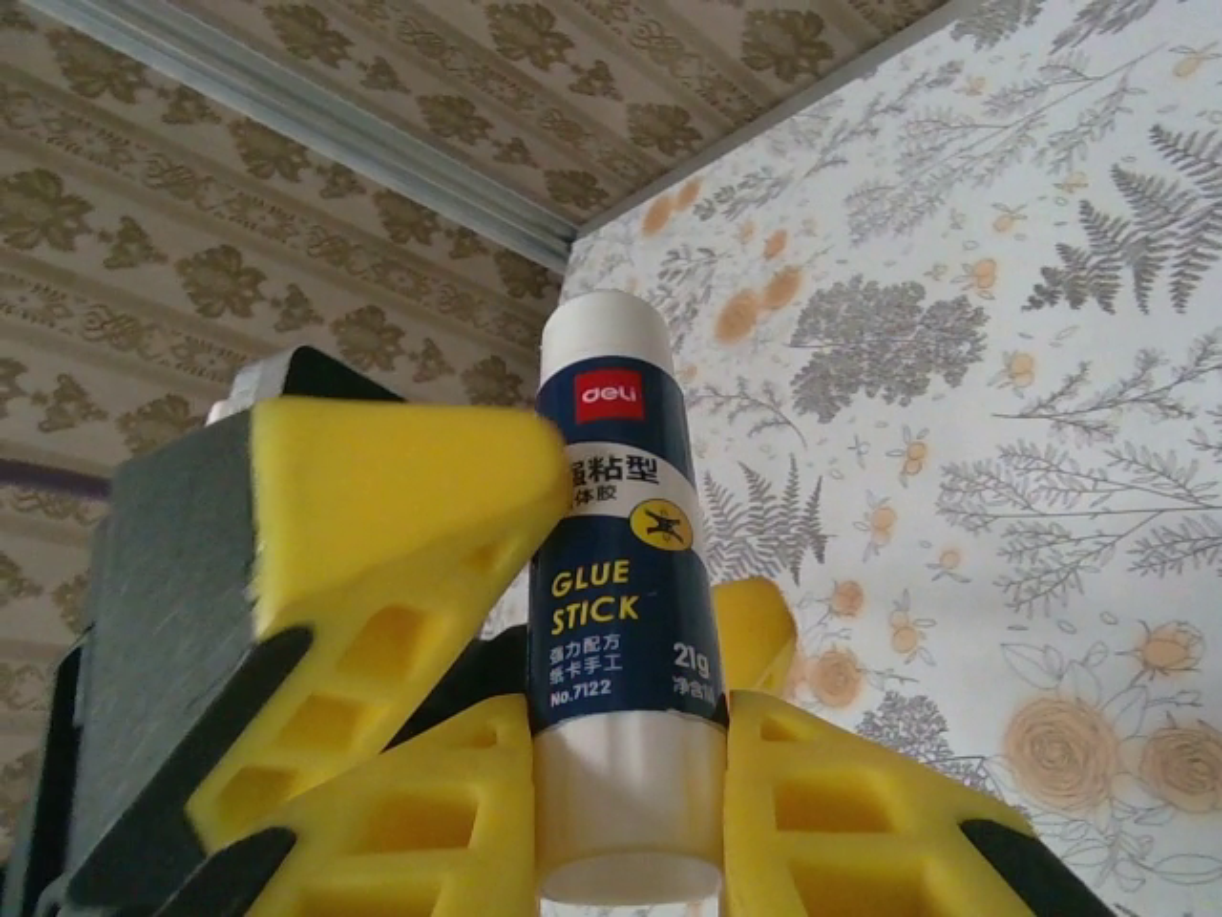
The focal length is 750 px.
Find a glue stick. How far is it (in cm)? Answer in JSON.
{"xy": [625, 658], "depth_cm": 8.3}
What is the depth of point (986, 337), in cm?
35.7
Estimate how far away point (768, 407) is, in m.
0.464
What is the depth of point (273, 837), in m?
0.062
